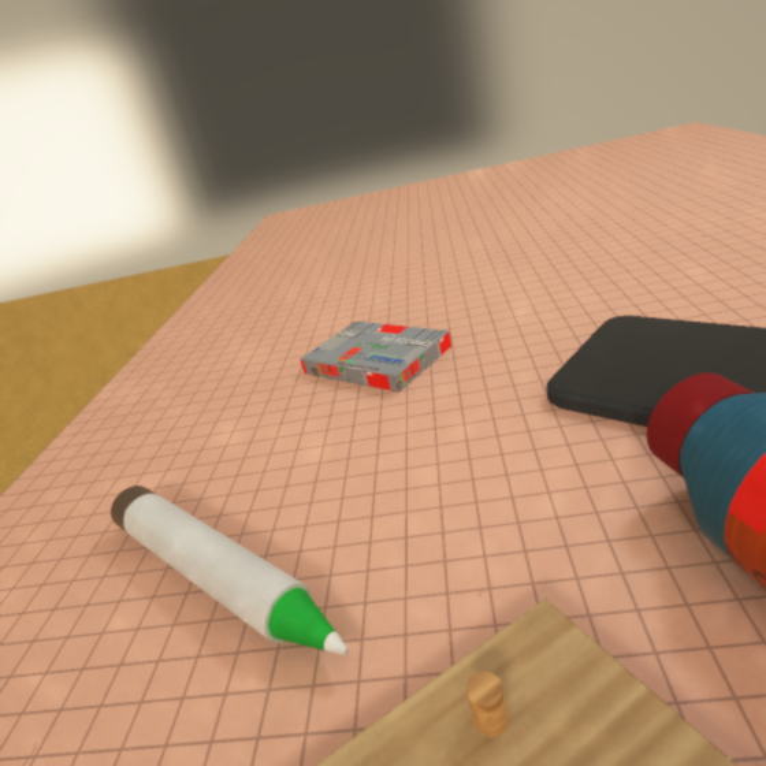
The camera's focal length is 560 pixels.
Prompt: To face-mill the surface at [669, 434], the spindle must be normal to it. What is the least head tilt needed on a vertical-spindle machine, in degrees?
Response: 71 degrees.

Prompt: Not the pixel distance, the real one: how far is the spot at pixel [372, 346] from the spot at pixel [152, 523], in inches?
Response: 5.6 inches.

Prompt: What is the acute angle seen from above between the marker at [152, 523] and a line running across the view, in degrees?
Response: 40 degrees.

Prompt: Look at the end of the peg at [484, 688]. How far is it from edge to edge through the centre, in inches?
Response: 0.3 inches.

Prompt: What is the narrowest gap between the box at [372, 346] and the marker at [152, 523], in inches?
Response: 4.2 inches.

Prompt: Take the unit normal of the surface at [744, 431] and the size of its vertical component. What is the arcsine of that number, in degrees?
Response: 55 degrees.

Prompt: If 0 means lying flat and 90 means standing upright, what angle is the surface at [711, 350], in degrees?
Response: 0 degrees.

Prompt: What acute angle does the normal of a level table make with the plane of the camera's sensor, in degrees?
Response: 28 degrees.

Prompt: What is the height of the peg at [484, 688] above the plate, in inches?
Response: 0.4 inches.

